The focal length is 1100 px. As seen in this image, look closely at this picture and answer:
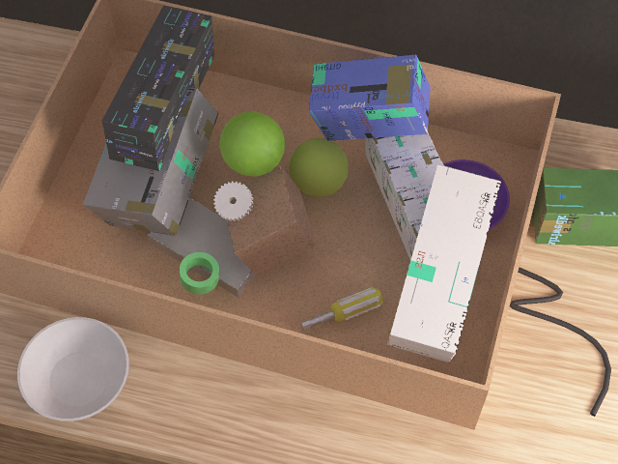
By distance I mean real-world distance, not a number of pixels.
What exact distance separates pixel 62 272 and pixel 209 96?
14.69 inches

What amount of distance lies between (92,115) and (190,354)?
1.238 ft

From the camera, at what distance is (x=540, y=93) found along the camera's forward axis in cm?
133.8

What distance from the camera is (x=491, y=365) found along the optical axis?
1160 millimetres

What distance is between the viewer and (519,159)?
4.686 feet

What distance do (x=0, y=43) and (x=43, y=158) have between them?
0.26 metres

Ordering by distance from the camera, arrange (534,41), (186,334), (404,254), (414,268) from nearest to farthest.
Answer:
(414,268) < (186,334) < (404,254) < (534,41)

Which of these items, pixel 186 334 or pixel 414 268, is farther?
pixel 186 334

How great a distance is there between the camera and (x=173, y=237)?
1350 millimetres

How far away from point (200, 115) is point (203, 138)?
3.1 cm

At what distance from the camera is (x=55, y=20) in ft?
6.31

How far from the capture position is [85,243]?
1372 mm

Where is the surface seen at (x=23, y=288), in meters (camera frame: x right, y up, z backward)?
(-0.341, -0.067, -1.304)

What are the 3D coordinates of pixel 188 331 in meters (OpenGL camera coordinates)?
(-0.138, -0.114, -1.259)

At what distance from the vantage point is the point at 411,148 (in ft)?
4.36

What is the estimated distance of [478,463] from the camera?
1.23 meters

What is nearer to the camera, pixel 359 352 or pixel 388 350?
pixel 359 352
